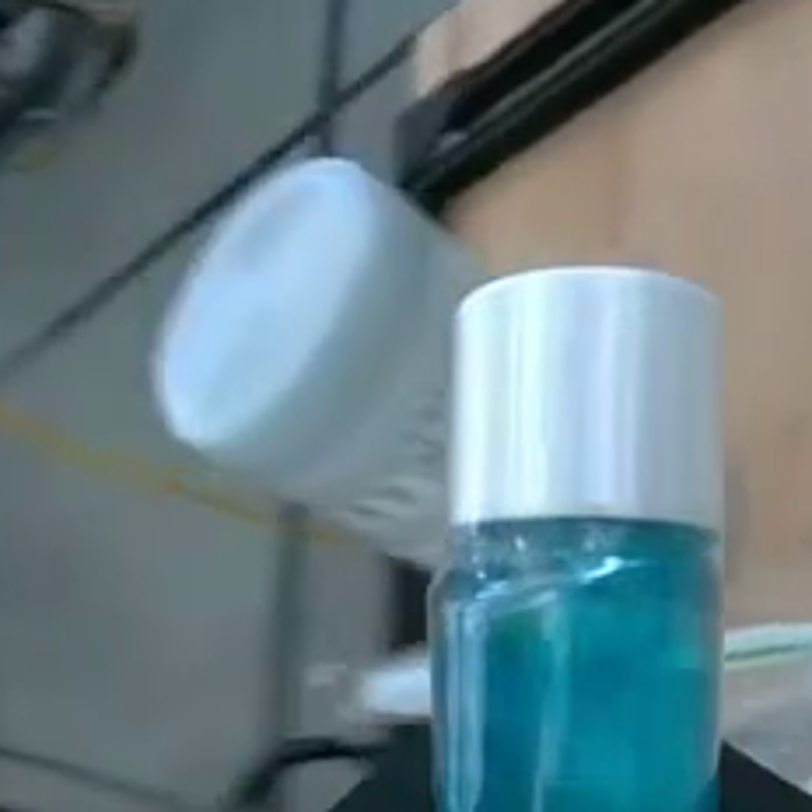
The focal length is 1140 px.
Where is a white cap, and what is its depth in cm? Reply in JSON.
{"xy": [589, 442], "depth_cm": 8.2}
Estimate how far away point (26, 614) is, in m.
2.876
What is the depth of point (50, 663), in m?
2.697
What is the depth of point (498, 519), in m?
0.083
